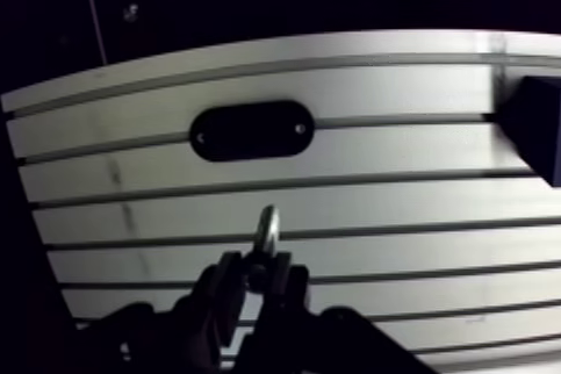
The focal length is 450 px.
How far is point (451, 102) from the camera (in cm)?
34.6
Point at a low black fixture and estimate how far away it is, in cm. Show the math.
Position in the image: (254, 130)
Edge pixels: (249, 103), (254, 158)
Size in the image = √((254 - 249)² + (158 - 103)²) = 55 px
Physical size ≈ 4.4 cm
Distance = focal length × physical size / size in the image = 450 × 4.4 / 55 = 36.0 cm
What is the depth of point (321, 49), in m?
0.33
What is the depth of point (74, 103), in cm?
34.9
